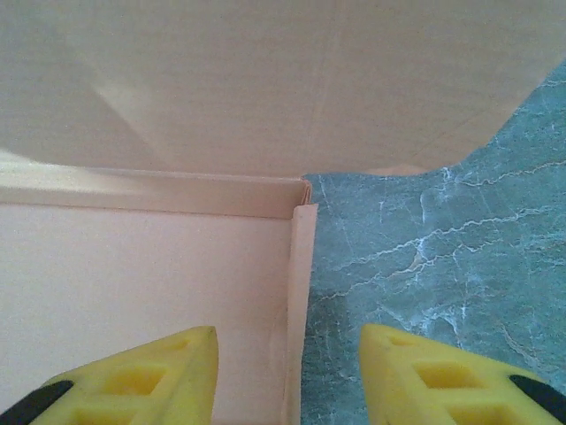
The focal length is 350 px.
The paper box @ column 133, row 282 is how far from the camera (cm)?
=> about 13.7 centimeters
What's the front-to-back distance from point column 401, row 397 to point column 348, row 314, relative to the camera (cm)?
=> about 7.8 centimeters
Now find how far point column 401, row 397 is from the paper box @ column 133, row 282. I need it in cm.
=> about 11.2 centimeters
